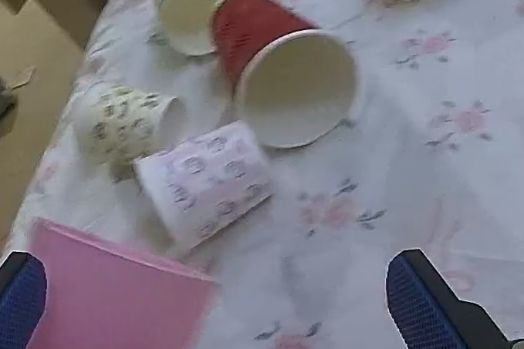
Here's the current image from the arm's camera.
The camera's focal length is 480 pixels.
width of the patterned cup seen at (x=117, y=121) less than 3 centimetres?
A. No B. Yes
A
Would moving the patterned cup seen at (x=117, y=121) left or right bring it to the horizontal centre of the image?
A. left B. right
B
